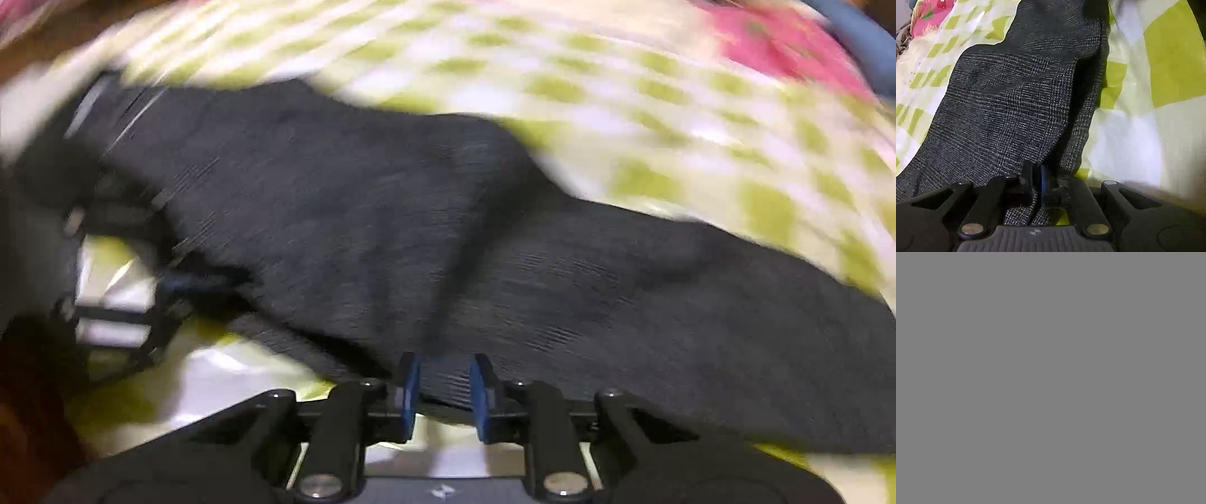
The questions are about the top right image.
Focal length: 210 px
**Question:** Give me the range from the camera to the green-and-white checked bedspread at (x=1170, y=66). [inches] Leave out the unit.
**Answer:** 4.3

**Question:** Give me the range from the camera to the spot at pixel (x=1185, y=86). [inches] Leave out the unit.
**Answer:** 3.9

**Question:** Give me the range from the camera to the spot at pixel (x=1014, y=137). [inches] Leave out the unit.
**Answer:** 6.7

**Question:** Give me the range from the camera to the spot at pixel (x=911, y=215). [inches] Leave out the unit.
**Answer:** 2.3

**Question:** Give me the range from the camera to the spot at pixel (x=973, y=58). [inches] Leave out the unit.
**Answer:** 9.3

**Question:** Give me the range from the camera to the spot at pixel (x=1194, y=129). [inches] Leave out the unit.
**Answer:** 3.7

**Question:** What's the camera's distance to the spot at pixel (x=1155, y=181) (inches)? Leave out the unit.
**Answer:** 4.6

